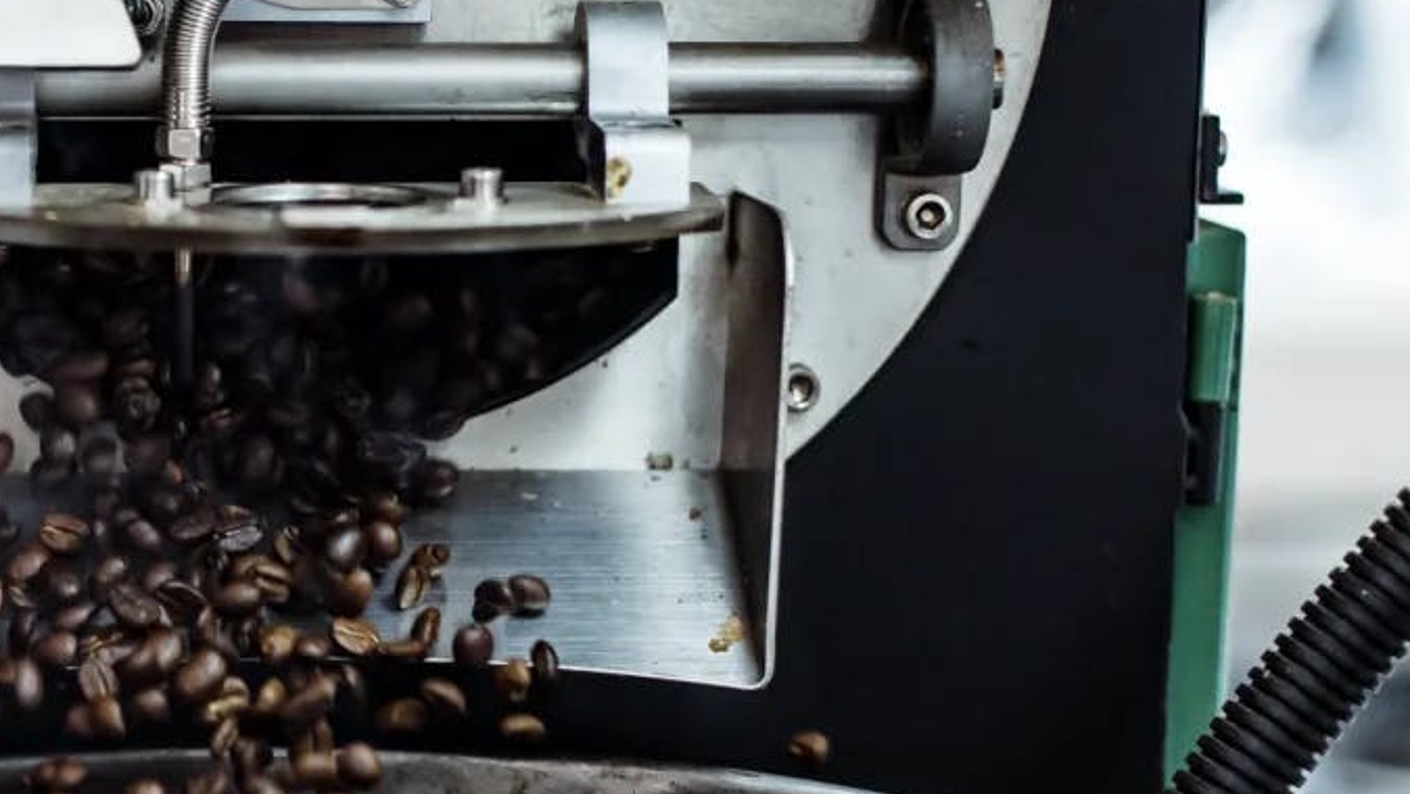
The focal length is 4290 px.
Q1. What depth would a depth sensor at the camera report for the spot at 1053,498? Answer in millimeters.
A1. 1046

Q2. depth of the metal rod at pixel 498,80
Answer in millimeters.
A2. 976

Q3. Depth of the spot at 161,673 from the viewer? Answer in millimeters.
A3. 975

Q4. At what distance from the camera does the spot at 552,606 appear? Answer in millimeters.
A4. 1001

Q5. distance from the spot at 552,606 to the metal rod at pixel 498,80? Answer in millimeters.
A5. 123

Q6. What is the direct line distance between the spot at 161,673 and the spot at 943,686? Answer in millimeters.
A6. 206

Q7. What's the depth to the spot at 943,686? Answer in millimeters.
A7. 1054

